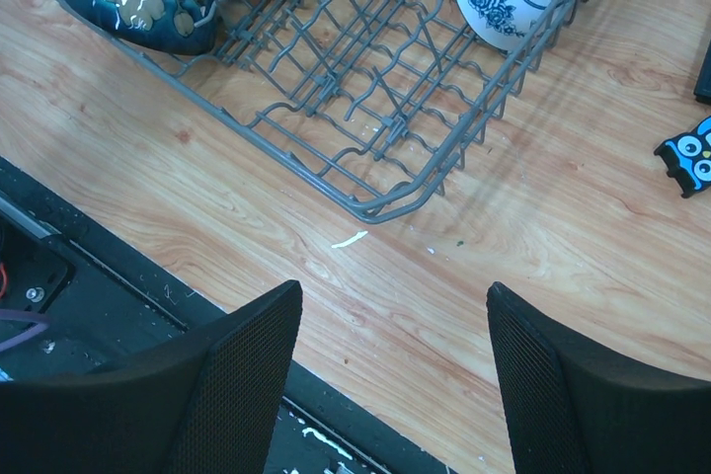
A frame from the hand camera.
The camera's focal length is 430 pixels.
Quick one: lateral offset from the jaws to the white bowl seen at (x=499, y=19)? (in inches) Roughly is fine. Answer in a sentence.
The off-center distance of the white bowl seen at (x=499, y=19) from the gripper centerline is 3 inches right.
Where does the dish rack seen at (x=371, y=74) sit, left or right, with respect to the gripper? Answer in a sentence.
In this image, the dish rack seen at (x=371, y=74) sits on the gripper's left.
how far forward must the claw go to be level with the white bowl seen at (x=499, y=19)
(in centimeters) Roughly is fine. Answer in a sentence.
The along-axis distance from the fingertips to the white bowl seen at (x=499, y=19) works out to 27 centimeters.
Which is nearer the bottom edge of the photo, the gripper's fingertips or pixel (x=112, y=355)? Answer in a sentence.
Pixel (x=112, y=355) is nearer the bottom of the photo than the gripper's fingertips.
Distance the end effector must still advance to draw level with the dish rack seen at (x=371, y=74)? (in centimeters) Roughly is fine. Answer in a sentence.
The approach depth from the fingertips to the dish rack seen at (x=371, y=74) is about 29 centimeters.
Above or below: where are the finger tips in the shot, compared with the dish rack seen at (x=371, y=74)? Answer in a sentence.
The finger tips appear below the dish rack seen at (x=371, y=74) in the shot.
